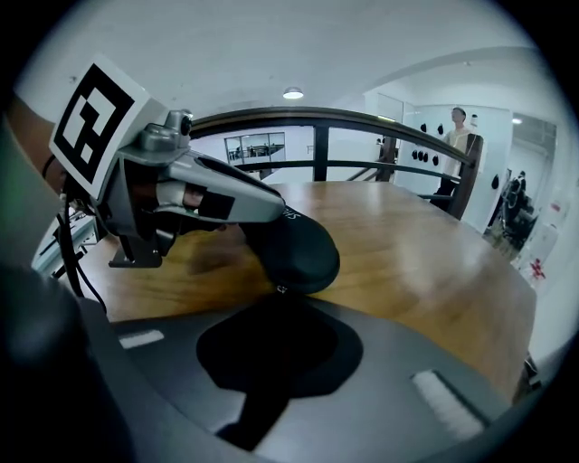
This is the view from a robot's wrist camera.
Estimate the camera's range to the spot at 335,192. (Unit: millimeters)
Around 364 mm.

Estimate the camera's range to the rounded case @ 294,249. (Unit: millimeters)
Around 108 mm.

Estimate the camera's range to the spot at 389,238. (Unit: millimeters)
Around 179 mm.

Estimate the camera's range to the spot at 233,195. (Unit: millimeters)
Around 90 mm.

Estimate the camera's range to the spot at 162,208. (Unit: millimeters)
Around 72 mm.

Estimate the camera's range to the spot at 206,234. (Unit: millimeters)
Around 212 mm.

